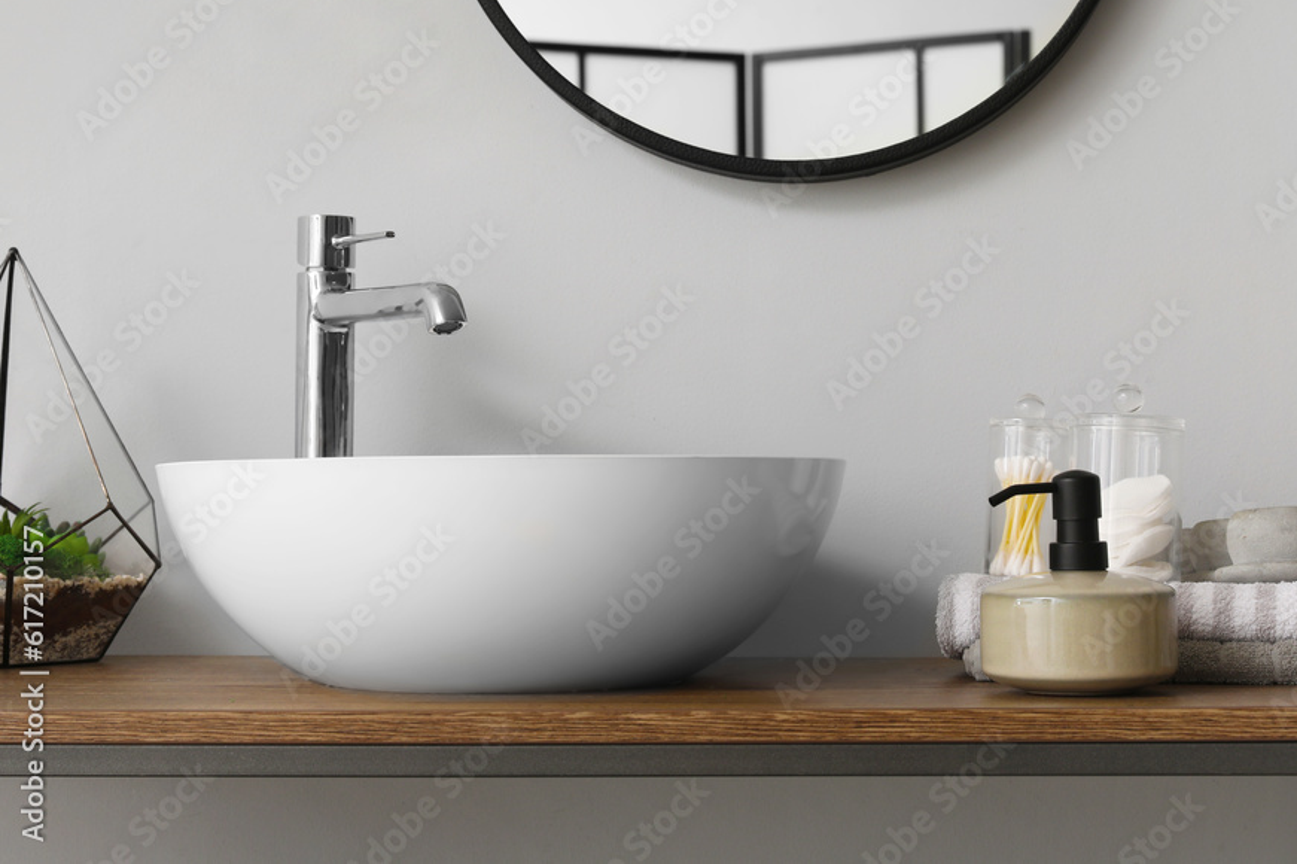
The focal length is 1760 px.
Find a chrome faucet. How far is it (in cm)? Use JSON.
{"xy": [337, 326], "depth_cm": 123.3}
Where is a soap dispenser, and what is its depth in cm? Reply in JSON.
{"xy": [1077, 608], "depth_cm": 98.4}
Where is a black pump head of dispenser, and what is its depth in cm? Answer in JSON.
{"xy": [1069, 519], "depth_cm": 101.4}
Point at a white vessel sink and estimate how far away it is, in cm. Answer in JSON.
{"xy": [496, 563], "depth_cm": 99.7}
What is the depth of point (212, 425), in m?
1.330
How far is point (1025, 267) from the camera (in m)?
1.330
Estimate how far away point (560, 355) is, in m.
1.331
